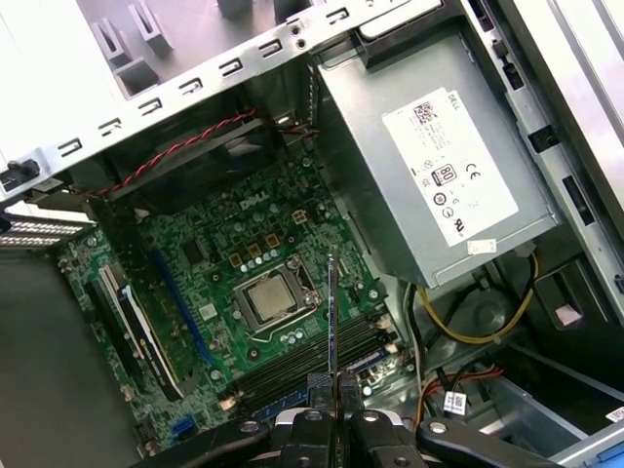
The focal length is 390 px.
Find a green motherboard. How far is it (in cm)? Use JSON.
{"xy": [224, 275], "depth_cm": 34.3}
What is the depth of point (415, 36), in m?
0.20
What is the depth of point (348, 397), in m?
0.14
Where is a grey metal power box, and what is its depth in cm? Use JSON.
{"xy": [445, 192], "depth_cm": 20.4}
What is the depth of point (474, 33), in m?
0.20
